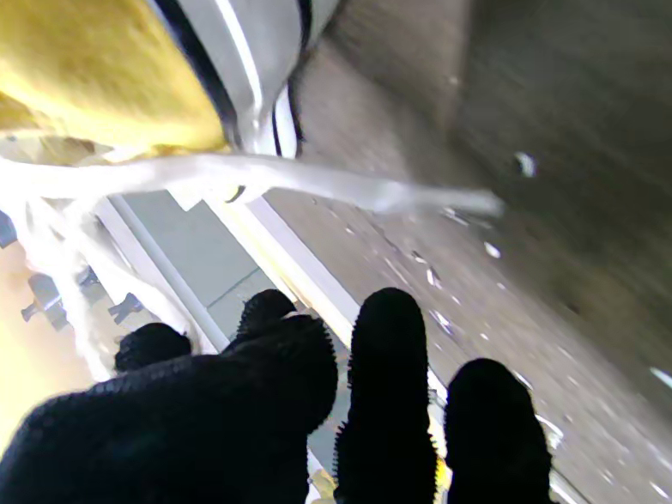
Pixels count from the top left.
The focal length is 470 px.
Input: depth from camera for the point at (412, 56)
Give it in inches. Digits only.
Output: 3.6
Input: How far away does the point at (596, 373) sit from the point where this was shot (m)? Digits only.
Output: 0.116
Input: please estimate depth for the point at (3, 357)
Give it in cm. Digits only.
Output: 48.3
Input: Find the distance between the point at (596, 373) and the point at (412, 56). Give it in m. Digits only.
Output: 0.082
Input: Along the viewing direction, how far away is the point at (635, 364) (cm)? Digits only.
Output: 9.8
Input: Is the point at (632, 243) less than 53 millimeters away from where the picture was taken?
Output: nope
